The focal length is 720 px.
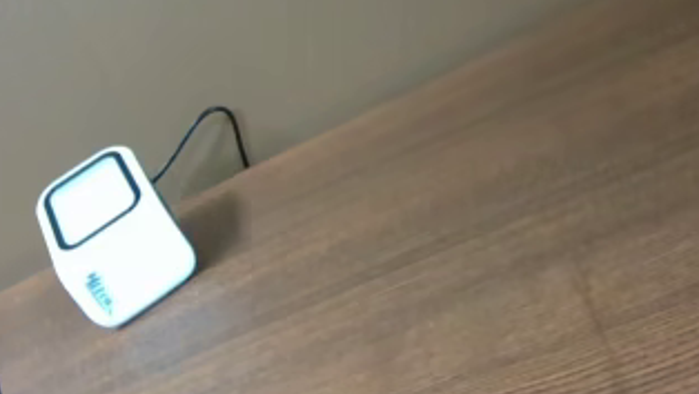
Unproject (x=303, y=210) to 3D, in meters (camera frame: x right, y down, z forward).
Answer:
(-0.034, 0.009, 0.546)

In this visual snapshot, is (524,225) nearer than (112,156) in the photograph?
Yes

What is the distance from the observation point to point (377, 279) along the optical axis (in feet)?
1.420

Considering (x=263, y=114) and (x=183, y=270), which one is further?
(x=263, y=114)

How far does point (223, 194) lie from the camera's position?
25.19 inches

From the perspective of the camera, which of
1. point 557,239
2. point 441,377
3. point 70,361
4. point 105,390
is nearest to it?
point 441,377

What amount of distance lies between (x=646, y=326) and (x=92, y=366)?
0.373m

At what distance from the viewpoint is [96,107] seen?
646 mm

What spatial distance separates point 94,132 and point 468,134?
350mm

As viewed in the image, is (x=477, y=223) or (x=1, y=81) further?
(x=1, y=81)

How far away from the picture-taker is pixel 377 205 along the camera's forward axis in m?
0.501

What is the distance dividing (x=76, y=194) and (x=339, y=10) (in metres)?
0.264

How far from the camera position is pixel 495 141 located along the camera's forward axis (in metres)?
0.491

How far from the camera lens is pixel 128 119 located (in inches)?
25.72

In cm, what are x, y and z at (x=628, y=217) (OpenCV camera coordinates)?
(14.2, 1.0, 37.0)

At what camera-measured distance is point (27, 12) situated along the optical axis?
1.967ft

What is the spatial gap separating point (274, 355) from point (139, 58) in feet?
1.060

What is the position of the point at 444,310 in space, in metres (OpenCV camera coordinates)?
(0.049, 0.059, 0.385)

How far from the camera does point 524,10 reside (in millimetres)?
620

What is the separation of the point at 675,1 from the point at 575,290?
0.285 metres

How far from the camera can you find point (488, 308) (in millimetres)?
369

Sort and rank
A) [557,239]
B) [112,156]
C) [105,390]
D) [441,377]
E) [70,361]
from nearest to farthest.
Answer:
[441,377], [557,239], [105,390], [70,361], [112,156]

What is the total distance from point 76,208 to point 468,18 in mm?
361
